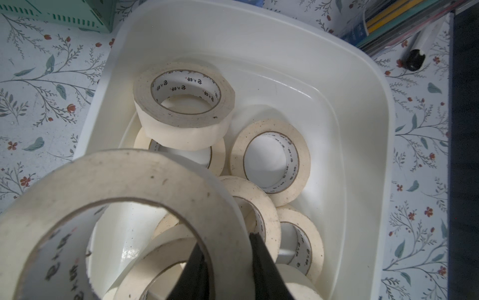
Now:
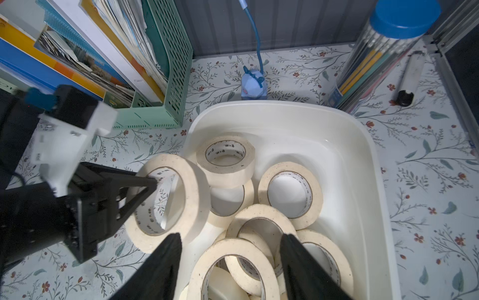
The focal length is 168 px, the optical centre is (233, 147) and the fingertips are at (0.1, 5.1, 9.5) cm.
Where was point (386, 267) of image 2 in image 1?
[372, 258]
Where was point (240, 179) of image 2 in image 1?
[209, 139]
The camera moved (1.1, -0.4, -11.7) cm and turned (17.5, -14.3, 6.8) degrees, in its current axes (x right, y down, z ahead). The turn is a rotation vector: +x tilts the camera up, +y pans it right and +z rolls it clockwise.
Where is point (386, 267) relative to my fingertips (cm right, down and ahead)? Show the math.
Same point in image 1: (372, 258)
Lens distortion: small
Corrected for the turn = (372, 258) rotated by (-17.5, 14.3, -6.8) degrees = (583, 394)
Shift in x = 583 - 386 = 197 px
Pixels from centre = 583 - 233 = 350 px
Depth = (focal length * move right - pixels from centre * move ahead) / shift = (168 * 1.1 - 350 * (-11.7)) / 197 = (184.8 - (-4095)) / 197 = 4279.8 / 197 = 21.7 cm
Right of the camera ~ 19.9 cm
Down from the camera ~ 14.4 cm
Offset = (right, down, depth) - fingertips = (19.9, 14.4, 21.7) - (0.1, 5.1, 9.5) = (19.8, 9.3, 12.2) cm
Would closing now pinch that exact spot? no
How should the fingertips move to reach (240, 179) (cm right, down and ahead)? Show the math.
Same point in image 1: (209, 139)
Lens distortion: small
Corrected for the turn = (209, 139) rotated by (-17.5, 14.3, -6.8) degrees = (254, 192)
Shift in x = 254 - 240 = 14 px
Pixels from centre = 254 - 233 = 21 px
Depth = (focal length * move right - pixels from centre * move ahead) / shift = (168 * 1.1 - 21 * (-11.7)) / 14 = (184.8 - (-245.7)) / 14 = 430.5 / 14 = 30.8 cm
Right of the camera ~ 1.3 cm
Down from the camera ~ 5.5 cm
Offset = (right, down, depth) - fingertips = (1.3, 5.5, 30.8) - (0.1, 5.1, 9.5) = (1.2, 0.4, 21.3) cm
Would closing now pinch that exact spot? no
